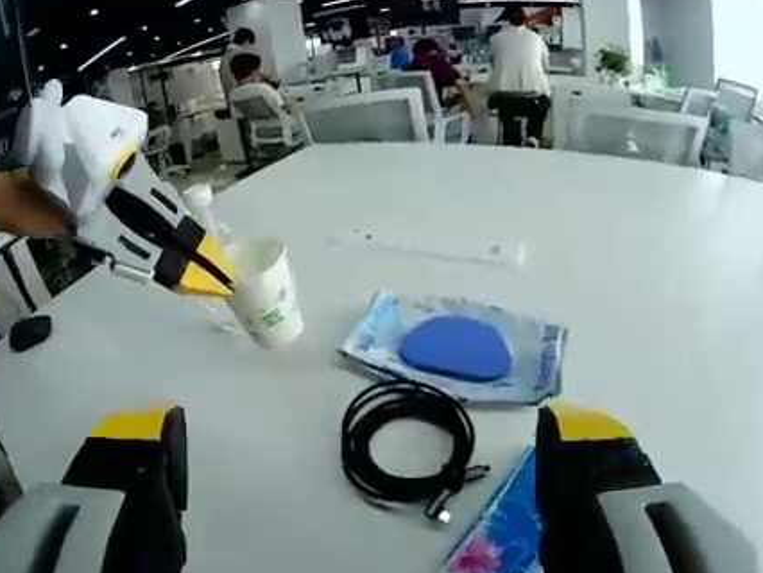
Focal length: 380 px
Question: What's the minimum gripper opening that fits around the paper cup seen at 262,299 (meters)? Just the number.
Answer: 0.060

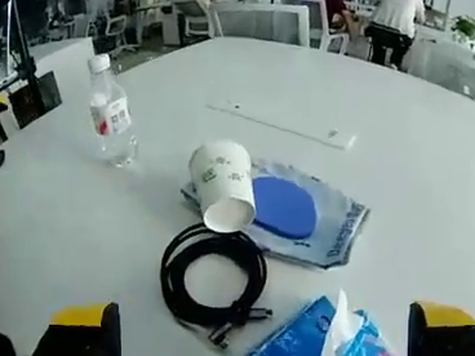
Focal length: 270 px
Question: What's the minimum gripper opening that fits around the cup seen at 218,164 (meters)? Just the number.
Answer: 0.058

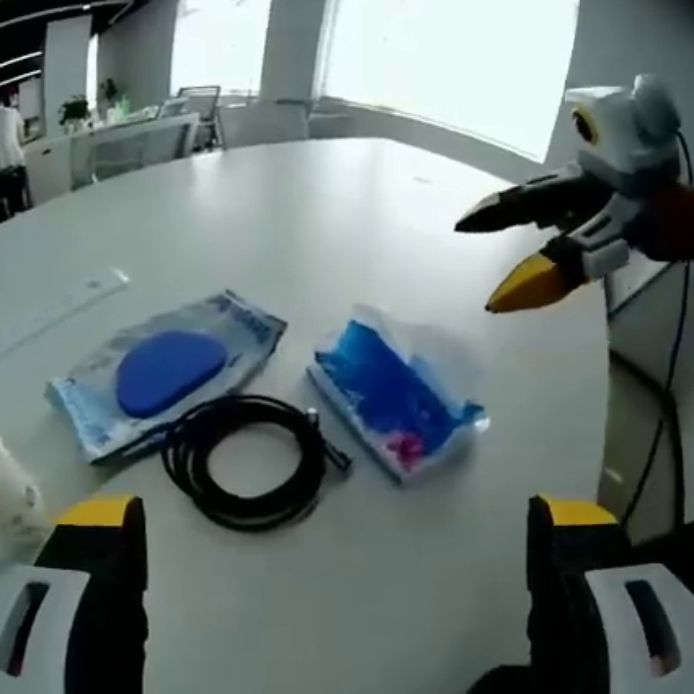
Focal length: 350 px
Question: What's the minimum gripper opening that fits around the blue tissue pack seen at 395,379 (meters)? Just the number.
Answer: 0.146

